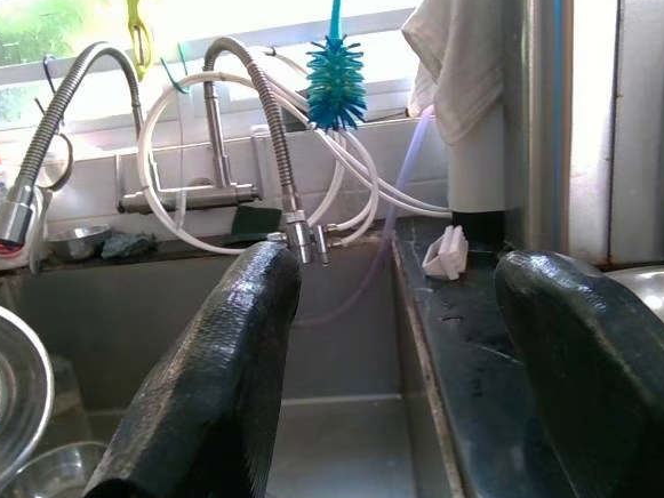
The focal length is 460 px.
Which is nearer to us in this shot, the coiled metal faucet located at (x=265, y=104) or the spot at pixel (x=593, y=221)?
the spot at pixel (x=593, y=221)

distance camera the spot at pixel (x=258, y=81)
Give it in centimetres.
roughly 42.8 centimetres

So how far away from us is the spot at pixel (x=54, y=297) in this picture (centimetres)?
roughly 58.4 centimetres

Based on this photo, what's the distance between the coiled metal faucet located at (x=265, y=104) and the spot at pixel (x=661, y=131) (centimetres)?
roughly 30.9 centimetres

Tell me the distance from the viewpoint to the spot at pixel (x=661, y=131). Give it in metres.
roughly 0.294 metres

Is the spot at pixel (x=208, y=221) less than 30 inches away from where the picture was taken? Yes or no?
yes

